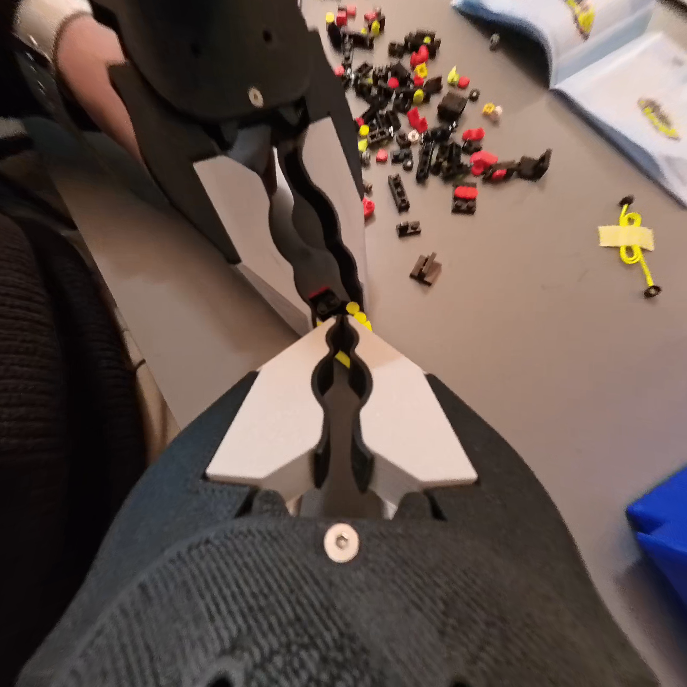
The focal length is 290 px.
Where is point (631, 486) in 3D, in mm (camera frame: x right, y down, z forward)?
(158, 78, 158)

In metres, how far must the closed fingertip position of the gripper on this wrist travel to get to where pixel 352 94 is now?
0.208

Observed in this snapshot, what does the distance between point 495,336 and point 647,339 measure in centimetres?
9.2

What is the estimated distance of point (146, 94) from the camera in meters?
0.103

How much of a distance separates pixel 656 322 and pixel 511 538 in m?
0.213

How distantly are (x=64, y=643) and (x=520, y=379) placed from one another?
200mm

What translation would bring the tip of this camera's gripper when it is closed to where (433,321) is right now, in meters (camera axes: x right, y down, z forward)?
(0.058, 0.000, 0.033)

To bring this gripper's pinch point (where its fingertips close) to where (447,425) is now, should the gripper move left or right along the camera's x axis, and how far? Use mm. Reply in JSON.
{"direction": "right", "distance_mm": 28}

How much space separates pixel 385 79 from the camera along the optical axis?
9.19 inches

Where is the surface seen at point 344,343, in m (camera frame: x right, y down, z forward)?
(0.000, 0.000, 0.132)

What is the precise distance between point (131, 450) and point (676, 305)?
0.355m

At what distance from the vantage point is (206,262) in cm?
20.2

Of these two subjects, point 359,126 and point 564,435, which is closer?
point 564,435

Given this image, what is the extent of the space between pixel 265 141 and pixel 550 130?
0.720 ft

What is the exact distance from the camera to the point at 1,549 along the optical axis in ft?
0.394

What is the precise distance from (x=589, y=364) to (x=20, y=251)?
0.342 metres

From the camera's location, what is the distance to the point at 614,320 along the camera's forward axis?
18.2cm

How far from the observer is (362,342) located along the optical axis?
4.35 inches

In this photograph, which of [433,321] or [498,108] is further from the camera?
[498,108]

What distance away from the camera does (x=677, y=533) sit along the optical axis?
0.121 metres

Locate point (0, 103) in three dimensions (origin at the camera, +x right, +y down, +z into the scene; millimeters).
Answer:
(-204, -143, 171)

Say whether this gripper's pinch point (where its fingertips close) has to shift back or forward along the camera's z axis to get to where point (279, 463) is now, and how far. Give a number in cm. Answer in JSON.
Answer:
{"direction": "back", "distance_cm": 8.6}

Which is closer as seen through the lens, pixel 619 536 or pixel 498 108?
pixel 619 536

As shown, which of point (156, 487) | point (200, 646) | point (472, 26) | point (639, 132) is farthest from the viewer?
point (472, 26)

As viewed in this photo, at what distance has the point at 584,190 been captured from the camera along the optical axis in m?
0.206

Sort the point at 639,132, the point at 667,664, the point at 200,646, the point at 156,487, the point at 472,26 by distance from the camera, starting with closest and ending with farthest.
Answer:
the point at 200,646
the point at 156,487
the point at 667,664
the point at 639,132
the point at 472,26

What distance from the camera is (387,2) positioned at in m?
0.262
